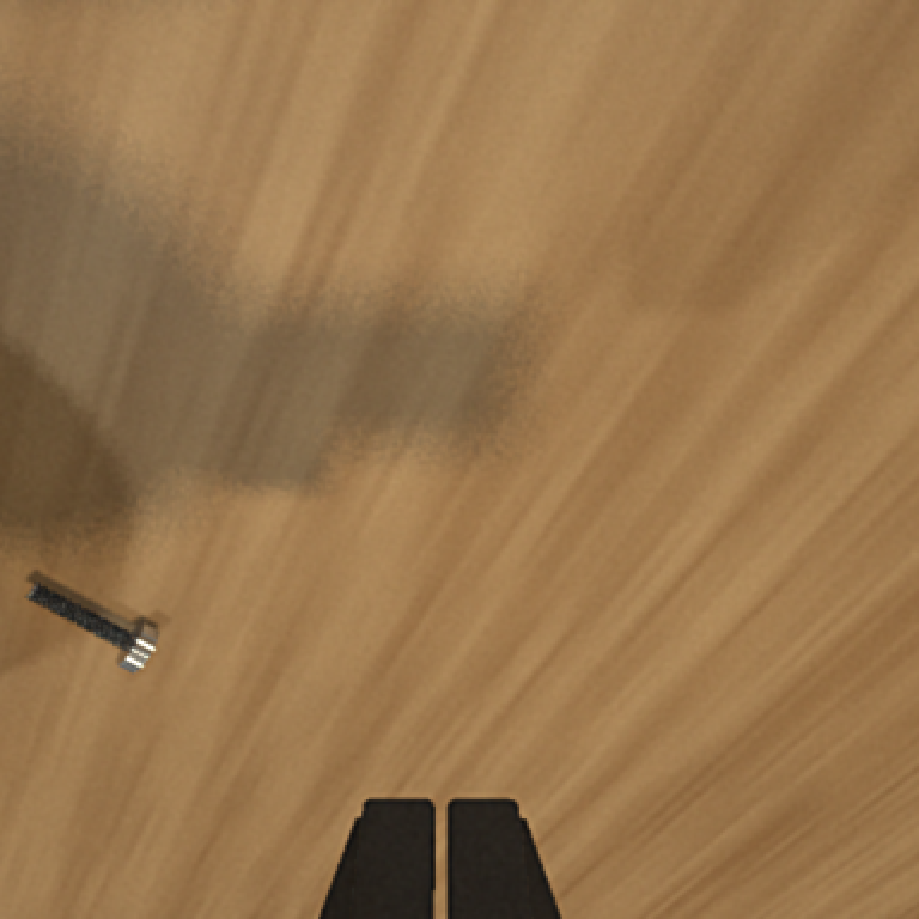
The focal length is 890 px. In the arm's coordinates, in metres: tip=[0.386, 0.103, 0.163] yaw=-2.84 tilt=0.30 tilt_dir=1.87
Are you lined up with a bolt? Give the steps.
Bolt: pixel (99, 625)
Going straight down, the gripper lands at: (443, 408)
Error right in the picture ~ -0.067 m
Error up in the picture ~ -0.047 m
Picture right, in the arm's axes = (cos(yaw), sin(yaw)) = (cos(-2.84), sin(-2.84)) = (-0.955, -0.297)
Picture up, in the arm's axes = (-sin(yaw), cos(yaw)) = (0.297, -0.955)
Move = error right * picture right + error up * picture up = -0.067 * (-0.955, -0.297) + (-0.047) * (0.297, -0.955) = (0.050, 0.065) m
Goal = tip + move = (0.386, 0.103) + (0.050, 0.065) = (0.436, 0.168) m
Distance to move = sqrt(0.050**2 + 0.065**2) = 0.082 m
Lined up (within 0.02 m)? 0.082 >= 0.02, so no
